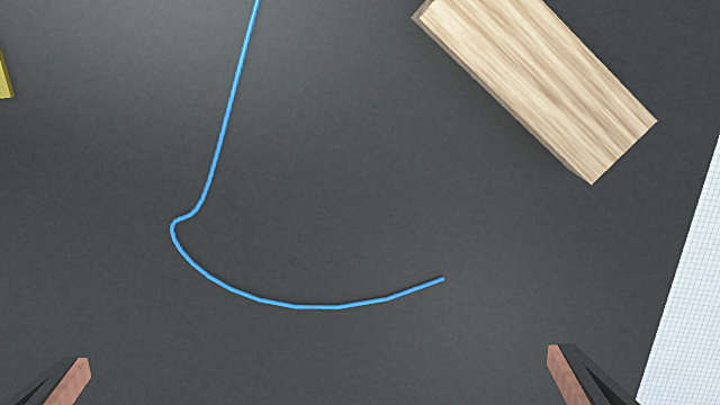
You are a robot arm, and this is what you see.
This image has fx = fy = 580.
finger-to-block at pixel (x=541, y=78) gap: 28.9 cm.
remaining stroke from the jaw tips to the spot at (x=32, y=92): 29.6 cm.
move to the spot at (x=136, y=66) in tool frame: Left 13.7 cm, up 1.8 cm and forward 29.9 cm.
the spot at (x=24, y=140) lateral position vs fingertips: Left 21.9 cm.
